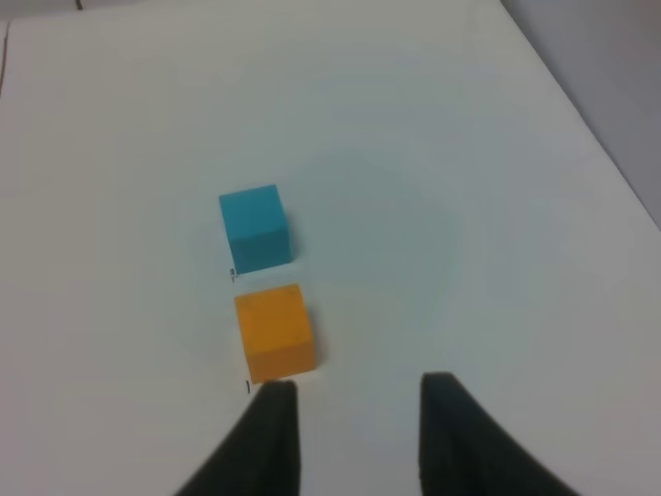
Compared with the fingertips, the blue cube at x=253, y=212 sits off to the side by 4.7 centimetres to the left.
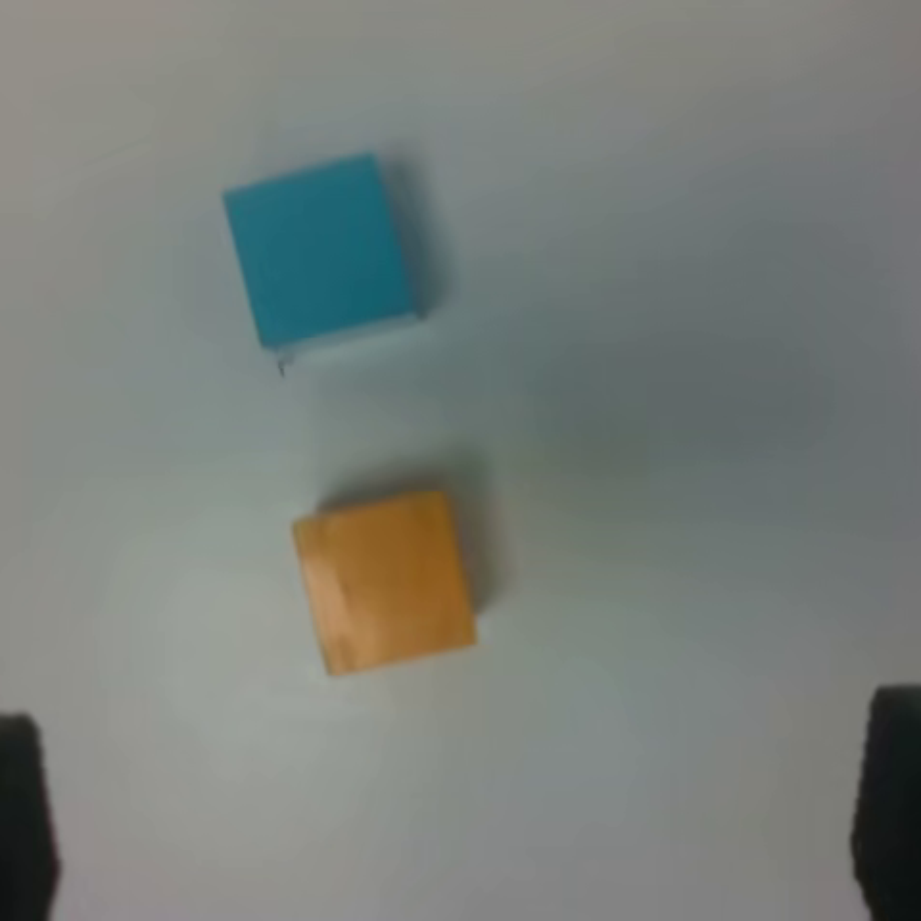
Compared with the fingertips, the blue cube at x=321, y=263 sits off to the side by 1.8 centimetres to the left.
